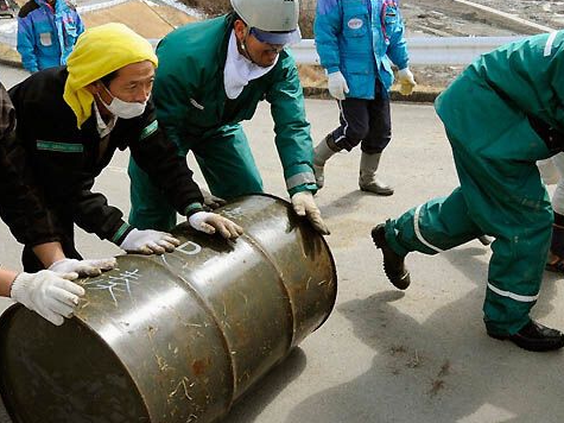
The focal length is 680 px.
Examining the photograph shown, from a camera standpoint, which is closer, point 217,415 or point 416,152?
point 217,415

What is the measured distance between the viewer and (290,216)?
127 inches

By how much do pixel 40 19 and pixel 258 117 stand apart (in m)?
2.65

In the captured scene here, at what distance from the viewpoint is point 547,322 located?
372 centimetres

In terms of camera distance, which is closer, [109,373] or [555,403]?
[109,373]

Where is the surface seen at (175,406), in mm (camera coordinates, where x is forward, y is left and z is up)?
(2474, 374, -691)

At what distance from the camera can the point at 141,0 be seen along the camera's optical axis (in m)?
38.1

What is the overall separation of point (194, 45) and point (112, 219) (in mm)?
1051

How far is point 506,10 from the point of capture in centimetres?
3618

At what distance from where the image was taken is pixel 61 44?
24.4ft

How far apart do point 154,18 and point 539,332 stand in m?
34.9

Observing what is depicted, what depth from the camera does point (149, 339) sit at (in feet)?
8.03

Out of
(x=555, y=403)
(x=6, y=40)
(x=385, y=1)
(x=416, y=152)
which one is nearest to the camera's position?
(x=555, y=403)

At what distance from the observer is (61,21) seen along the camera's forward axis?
7336mm

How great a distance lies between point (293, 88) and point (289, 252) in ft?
3.65

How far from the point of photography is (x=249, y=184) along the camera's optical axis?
3.94 meters

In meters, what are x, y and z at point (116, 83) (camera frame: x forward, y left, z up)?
(2.87, 0.69, 0.54)

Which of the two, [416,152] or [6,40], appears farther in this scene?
[6,40]

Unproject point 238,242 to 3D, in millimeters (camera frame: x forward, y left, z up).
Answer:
(2943, 184, -133)

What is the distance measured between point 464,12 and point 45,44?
3130cm

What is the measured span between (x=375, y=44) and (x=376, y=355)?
278 centimetres

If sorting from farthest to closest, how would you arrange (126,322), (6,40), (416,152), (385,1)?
(6,40)
(416,152)
(385,1)
(126,322)

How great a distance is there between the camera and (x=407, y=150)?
22.3ft
